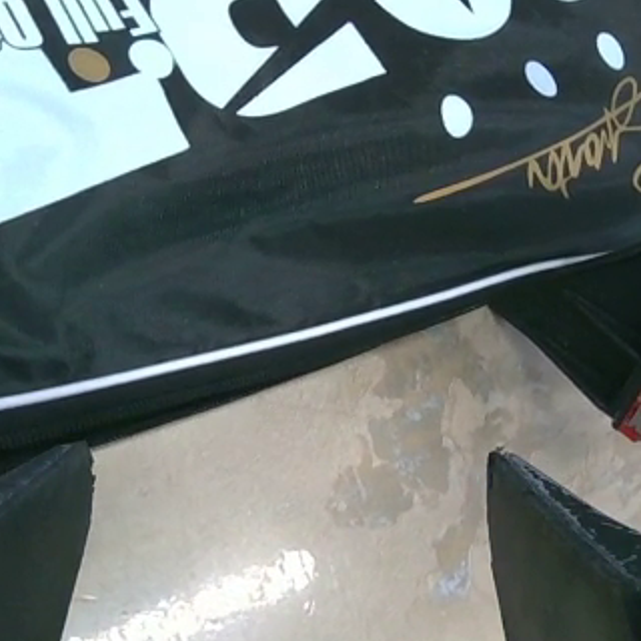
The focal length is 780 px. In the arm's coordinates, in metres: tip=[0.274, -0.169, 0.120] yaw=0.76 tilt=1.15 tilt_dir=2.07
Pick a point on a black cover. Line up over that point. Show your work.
Black cover: pixel (65, 147)
Spot straight below the gripper: (118, 491)
Error right in the image ≈ -0.033 m
Error up in the image ≈ 0.089 m
Image right, in the arm's axes = (cos(yaw), sin(yaw)) = (cos(0.76), sin(0.76)) = (0.725, 0.689)
Image up, in the arm's axes = (-sin(yaw), cos(yaw)) = (-0.689, 0.725)
Move = error right × image right + error up × image up = -0.033 × (0.725, 0.689) + 0.089 × (-0.689, 0.725) = (-0.085, 0.042) m
Goal = tip + move = (0.274, -0.169) + (-0.085, 0.042) = (0.189, -0.127) m
Length of the move = √((-0.085)² + 0.042²) = 0.095 m
Lined up to begin with (within 0.02 m)? 0.095 ≥ 0.02, so no
